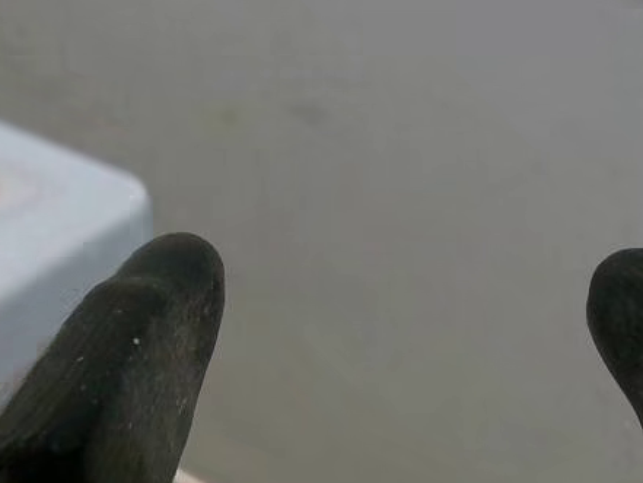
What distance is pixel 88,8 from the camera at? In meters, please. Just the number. 0.516
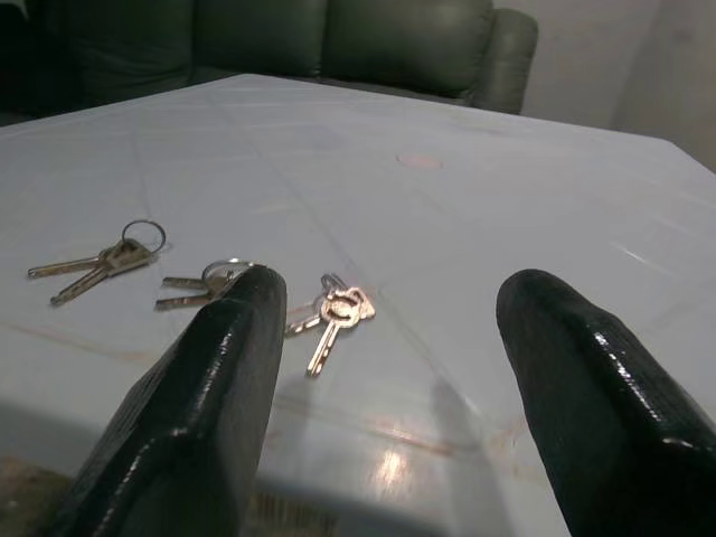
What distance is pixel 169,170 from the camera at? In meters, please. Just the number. 0.379
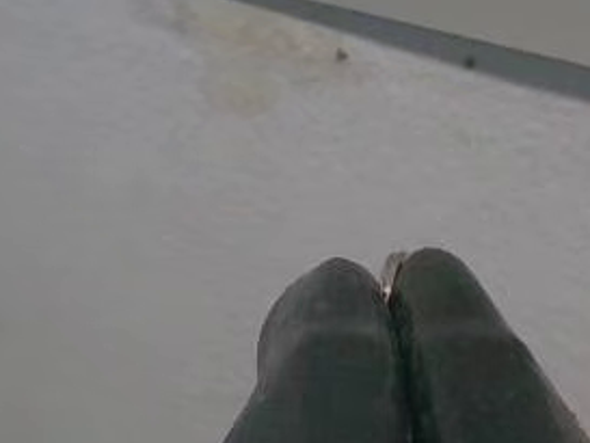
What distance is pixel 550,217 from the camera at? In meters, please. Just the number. 0.305
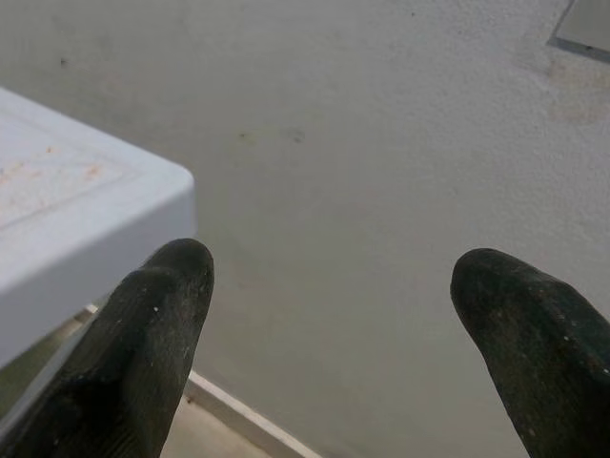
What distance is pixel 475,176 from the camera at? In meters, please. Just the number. 0.375
